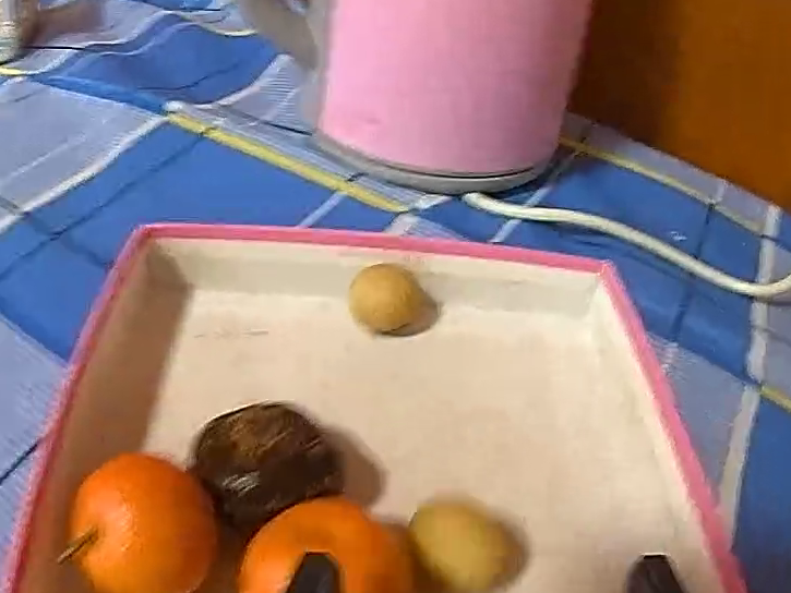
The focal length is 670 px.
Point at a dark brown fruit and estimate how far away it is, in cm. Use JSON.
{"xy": [266, 463], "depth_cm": 16.8}
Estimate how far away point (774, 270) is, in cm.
35.9
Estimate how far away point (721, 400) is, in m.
0.268
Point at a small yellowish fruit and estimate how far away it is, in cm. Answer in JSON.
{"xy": [460, 545], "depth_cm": 17.1}
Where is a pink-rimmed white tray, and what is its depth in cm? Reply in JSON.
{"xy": [139, 298], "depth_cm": 21.5}
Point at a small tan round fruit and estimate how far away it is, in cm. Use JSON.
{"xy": [386, 300], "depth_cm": 23.6}
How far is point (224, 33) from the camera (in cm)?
43.8
